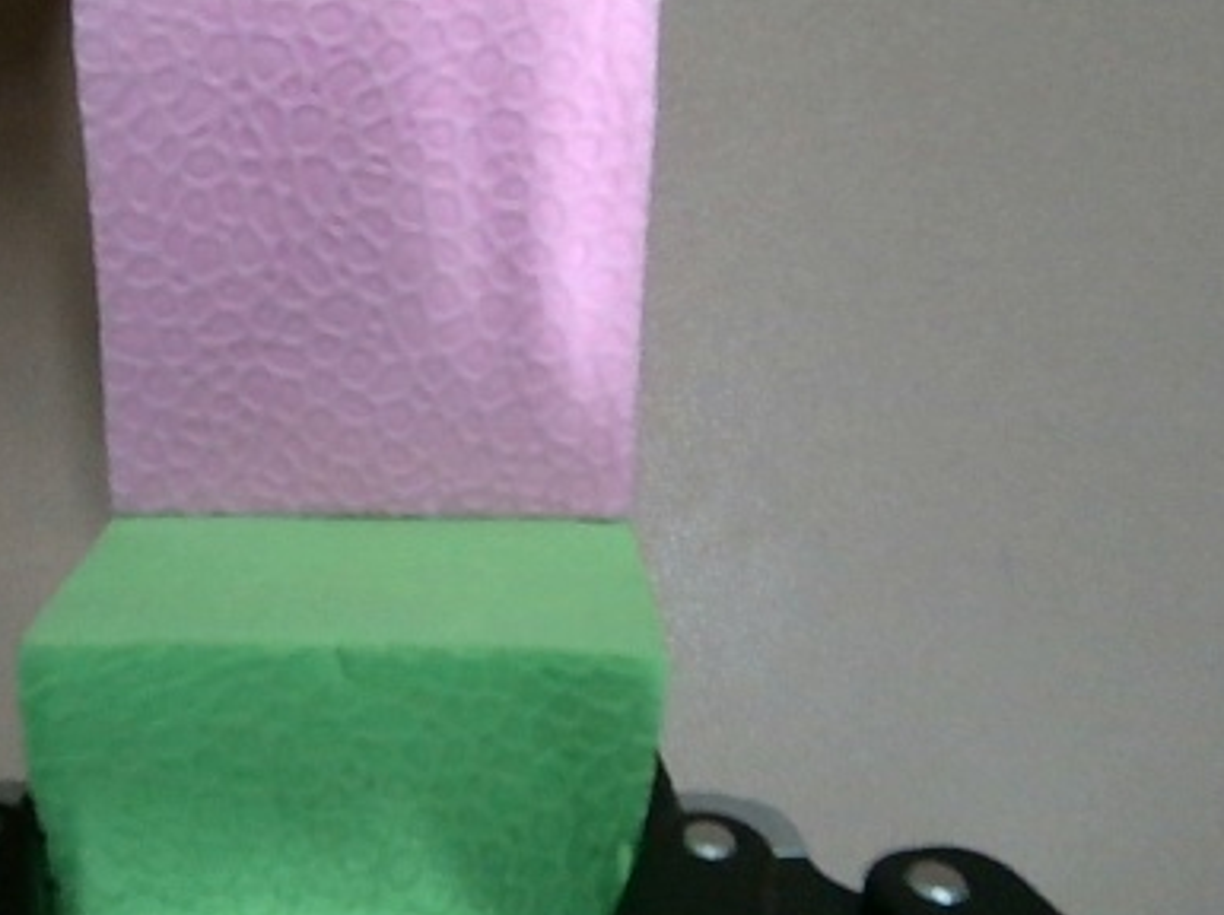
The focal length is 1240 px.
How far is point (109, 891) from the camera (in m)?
0.114
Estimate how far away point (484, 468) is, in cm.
13.8
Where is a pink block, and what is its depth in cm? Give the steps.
Location: (367, 185)
Endpoints: (98, 242), (645, 246)
Size in the image = sqrt((645 - 98)^2 + (246 - 242)^2) = 547 px
True size: about 5.8 cm
Depth = focal length * true size / size in the image = 1240 * 5.8 / 547 = 13.1 cm
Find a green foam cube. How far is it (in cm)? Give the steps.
Location: (338, 751)
Endpoints: (33, 784), (646, 784)
Size in the image = 646 - 33 = 613 px
True size: about 5.6 cm
Depth = focal length * true size / size in the image = 1240 * 5.6 / 613 = 11.3 cm
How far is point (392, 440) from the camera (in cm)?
13.7
